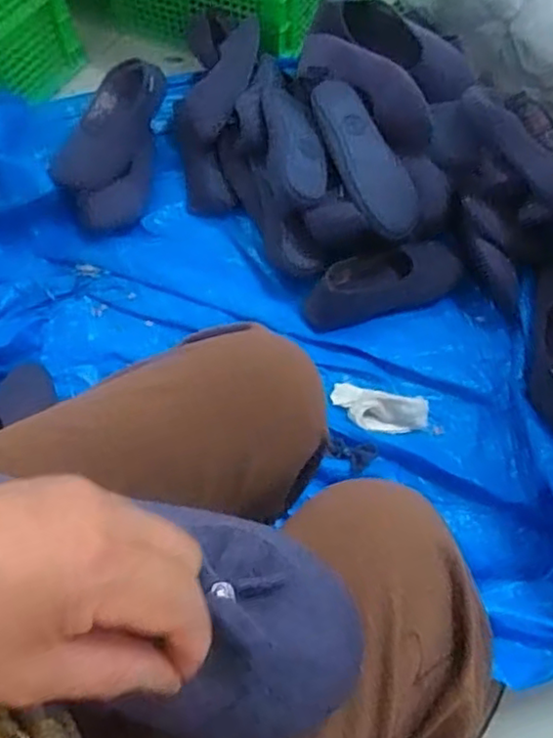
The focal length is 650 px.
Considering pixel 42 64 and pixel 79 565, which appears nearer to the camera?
pixel 79 565

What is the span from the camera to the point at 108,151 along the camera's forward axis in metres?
1.054

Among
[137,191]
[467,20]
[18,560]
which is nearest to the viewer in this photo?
[18,560]

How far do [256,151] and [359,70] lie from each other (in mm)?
198

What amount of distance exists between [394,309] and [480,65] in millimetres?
553

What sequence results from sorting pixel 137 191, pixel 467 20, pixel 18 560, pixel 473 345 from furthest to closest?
1. pixel 467 20
2. pixel 137 191
3. pixel 473 345
4. pixel 18 560

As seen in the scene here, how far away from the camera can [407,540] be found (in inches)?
14.18

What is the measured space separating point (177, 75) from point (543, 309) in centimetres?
81.3

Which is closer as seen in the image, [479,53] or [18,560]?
[18,560]

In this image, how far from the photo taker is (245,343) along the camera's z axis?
413 millimetres

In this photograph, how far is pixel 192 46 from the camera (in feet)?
4.110

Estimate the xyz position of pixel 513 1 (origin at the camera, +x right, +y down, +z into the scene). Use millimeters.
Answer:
(409, -633, 1116)

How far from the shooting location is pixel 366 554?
1.143 ft

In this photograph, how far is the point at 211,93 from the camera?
1082 mm

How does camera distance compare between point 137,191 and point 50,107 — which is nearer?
point 137,191

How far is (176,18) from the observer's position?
49.71 inches

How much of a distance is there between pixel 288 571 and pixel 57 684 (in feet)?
0.362

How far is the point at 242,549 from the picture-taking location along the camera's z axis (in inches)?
11.94

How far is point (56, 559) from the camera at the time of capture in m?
0.211

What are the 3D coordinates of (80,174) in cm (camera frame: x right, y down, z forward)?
(-30.6, -30.4, 102.9)

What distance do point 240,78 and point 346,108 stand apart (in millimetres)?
216

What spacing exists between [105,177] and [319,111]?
1.155 feet

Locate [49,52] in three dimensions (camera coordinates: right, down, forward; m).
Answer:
(-0.416, -0.581, 1.207)
